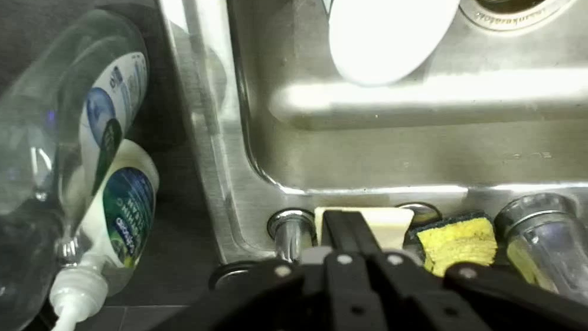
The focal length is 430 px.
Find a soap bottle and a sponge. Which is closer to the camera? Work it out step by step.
Soap bottle: pixel (116, 224), depth ≈ 28.4 cm
Sponge: pixel (457, 239), depth ≈ 35.8 cm
Depths: 28.4 < 35.8
Closer to the camera: soap bottle
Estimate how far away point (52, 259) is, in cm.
17.4
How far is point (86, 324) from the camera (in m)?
0.48
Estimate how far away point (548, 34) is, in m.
0.40
